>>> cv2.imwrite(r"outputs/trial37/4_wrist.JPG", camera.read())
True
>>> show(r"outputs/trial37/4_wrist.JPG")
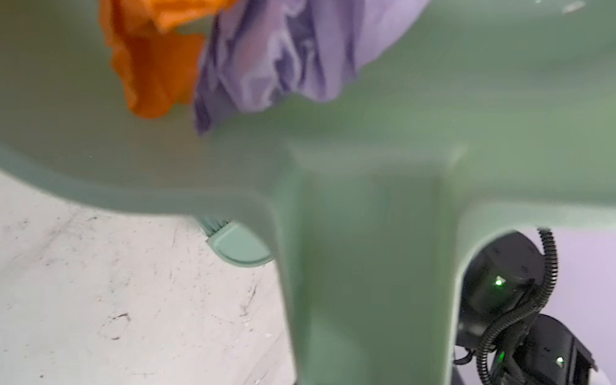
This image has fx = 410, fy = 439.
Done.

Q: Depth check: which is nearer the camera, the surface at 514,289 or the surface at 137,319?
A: surface at 514,289
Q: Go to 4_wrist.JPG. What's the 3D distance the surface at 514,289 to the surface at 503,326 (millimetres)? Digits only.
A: 35
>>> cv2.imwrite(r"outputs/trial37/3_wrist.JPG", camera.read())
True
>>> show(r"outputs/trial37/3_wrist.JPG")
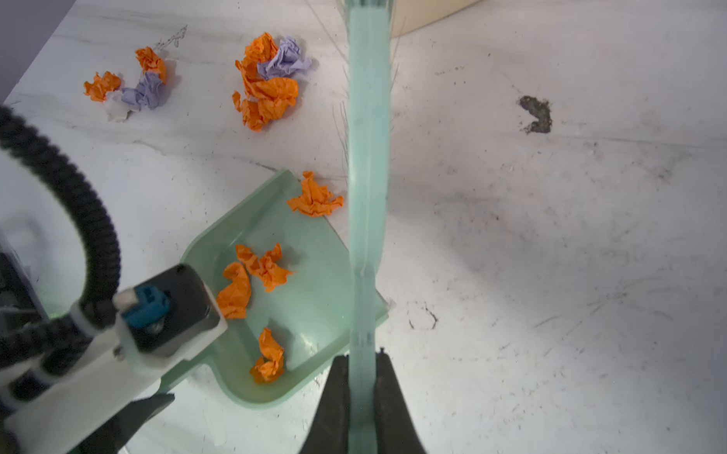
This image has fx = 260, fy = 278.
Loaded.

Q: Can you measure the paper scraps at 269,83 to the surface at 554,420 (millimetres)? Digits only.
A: 324
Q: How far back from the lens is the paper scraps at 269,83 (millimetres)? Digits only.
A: 231
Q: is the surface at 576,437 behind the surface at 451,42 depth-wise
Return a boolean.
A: false
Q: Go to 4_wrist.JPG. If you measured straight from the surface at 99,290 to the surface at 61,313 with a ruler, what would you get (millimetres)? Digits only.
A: 30
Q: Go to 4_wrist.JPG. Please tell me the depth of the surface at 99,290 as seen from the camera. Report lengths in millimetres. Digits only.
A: 395
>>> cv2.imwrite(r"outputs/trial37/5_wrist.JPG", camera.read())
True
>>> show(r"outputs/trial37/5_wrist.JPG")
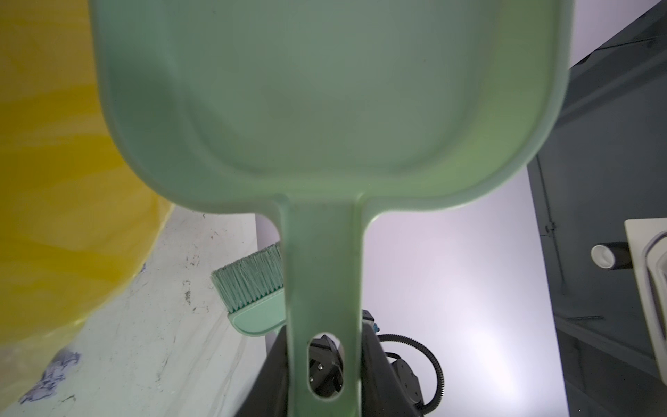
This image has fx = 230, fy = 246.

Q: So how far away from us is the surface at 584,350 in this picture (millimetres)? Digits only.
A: 1721
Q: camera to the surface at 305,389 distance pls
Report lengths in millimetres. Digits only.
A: 64
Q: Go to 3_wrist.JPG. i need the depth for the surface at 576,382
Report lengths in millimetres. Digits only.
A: 180
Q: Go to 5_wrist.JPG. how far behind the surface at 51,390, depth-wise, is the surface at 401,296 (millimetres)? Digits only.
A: 557
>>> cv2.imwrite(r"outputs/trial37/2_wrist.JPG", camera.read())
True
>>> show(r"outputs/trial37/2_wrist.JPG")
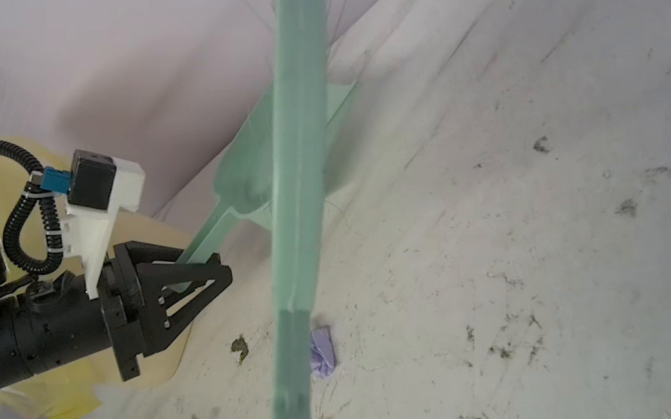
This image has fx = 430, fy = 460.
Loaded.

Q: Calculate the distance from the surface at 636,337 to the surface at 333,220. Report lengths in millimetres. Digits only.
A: 218
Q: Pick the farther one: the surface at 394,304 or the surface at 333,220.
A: surface at 333,220
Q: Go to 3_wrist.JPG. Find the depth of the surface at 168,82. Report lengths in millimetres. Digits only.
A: 276
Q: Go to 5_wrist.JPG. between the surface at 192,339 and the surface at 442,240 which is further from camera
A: surface at 442,240
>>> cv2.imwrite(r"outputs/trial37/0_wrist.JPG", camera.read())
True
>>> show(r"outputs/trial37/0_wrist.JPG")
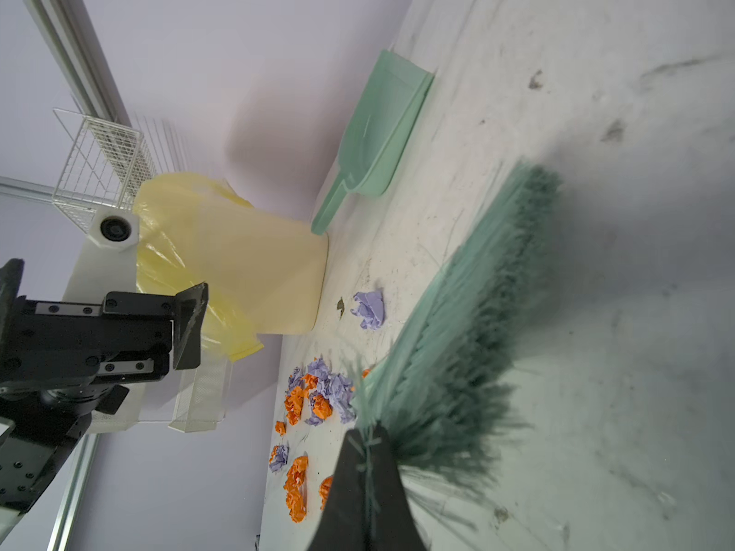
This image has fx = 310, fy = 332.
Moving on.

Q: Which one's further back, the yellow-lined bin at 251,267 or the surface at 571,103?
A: yellow-lined bin at 251,267
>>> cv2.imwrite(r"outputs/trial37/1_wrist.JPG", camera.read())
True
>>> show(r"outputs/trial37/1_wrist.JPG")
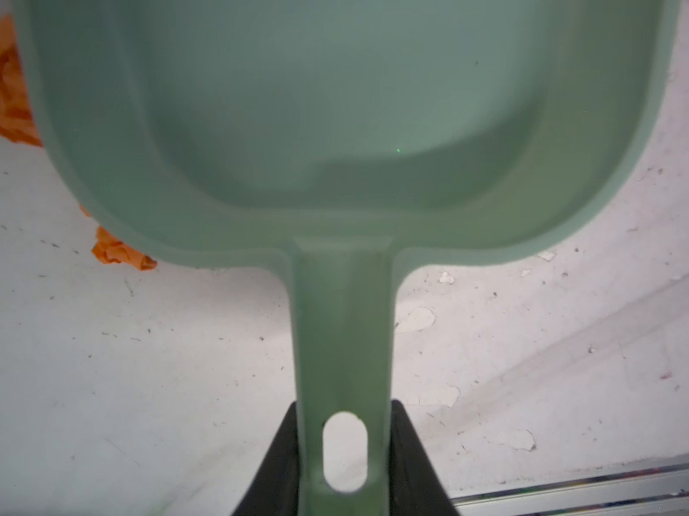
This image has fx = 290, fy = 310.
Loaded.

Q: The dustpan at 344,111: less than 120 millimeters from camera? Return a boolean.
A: true
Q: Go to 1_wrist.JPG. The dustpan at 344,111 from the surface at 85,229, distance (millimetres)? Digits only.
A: 107
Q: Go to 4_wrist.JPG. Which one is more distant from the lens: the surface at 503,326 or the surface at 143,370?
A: surface at 143,370
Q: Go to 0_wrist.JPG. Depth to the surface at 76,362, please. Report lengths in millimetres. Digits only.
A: 222
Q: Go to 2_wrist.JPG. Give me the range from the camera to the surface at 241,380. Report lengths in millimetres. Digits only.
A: 394
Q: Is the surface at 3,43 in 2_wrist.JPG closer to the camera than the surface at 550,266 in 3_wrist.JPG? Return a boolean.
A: false
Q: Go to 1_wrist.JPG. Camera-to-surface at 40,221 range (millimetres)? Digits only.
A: 112
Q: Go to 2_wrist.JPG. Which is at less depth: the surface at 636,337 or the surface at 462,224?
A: surface at 636,337
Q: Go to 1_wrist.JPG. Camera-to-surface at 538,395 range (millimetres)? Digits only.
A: 146
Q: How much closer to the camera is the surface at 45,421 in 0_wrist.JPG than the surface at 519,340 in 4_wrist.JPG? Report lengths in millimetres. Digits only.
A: 87
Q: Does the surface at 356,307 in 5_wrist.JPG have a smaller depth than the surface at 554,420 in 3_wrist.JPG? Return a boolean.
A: true
